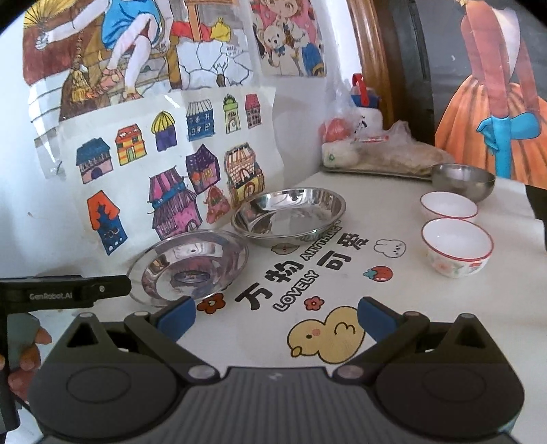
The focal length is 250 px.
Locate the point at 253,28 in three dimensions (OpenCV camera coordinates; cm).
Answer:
(-4.3, -39.4, 35.6)

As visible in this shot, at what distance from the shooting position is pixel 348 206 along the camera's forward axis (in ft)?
1.33

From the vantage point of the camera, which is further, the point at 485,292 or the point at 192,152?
the point at 192,152

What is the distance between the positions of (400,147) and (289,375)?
529 millimetres

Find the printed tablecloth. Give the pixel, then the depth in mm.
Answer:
(342, 290), 242 mm

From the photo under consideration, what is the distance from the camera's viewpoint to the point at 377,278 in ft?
0.81

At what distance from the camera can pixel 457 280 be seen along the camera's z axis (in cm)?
21.3

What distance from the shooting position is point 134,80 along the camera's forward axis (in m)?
0.24

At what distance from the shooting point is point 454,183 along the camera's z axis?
31.5 centimetres

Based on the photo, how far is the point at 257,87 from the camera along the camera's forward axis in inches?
15.69

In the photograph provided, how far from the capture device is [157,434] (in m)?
0.03

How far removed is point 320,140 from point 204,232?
1.278 feet

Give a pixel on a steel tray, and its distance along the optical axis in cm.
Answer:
(376, 168), 49.8 cm

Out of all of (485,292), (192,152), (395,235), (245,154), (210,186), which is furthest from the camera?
(245,154)

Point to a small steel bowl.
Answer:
(463, 179)

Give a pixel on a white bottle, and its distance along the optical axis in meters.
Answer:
[368, 113], 0.542 meters

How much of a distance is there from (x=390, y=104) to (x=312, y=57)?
0.25m

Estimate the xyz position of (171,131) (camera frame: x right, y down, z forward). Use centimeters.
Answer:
(-14.4, -14.6, 30.7)

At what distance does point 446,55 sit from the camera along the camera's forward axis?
1.691ft

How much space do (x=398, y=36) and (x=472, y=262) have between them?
2.755ft

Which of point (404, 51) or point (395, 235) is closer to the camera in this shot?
point (395, 235)
